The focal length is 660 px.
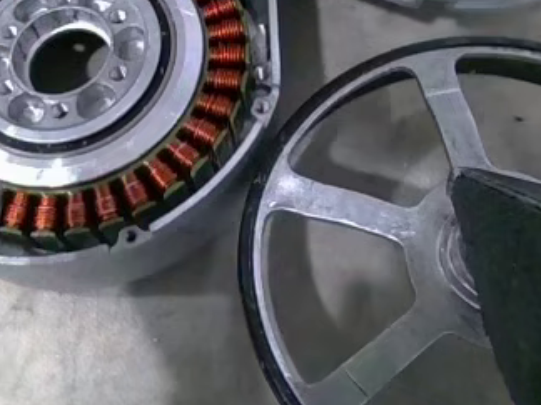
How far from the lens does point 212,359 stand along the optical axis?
12.8 cm

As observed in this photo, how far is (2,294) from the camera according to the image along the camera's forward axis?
13.2 centimetres

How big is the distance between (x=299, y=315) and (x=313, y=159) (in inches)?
1.31

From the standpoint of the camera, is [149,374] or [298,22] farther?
[298,22]

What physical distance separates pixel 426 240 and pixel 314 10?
6.2cm

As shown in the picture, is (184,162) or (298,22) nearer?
(184,162)

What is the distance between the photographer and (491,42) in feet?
0.438

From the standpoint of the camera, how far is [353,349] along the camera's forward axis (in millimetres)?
127

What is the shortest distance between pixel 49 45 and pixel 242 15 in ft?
0.140

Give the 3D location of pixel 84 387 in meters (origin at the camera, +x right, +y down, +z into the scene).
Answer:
(-0.036, 0.036, 0.126)

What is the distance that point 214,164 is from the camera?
0.121 meters

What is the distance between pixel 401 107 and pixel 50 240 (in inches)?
3.12

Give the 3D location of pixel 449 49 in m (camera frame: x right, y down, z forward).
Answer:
(0.035, -0.030, 0.133)

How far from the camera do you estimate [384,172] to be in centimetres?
14.1

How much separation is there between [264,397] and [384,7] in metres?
0.092

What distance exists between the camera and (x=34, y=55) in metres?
0.131

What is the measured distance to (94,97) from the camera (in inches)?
4.86

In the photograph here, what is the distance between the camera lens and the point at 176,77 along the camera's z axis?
122 millimetres

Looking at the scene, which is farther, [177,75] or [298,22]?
[298,22]

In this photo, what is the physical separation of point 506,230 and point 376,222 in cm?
3.8

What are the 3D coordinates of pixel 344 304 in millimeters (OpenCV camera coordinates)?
(14, 19, 131)
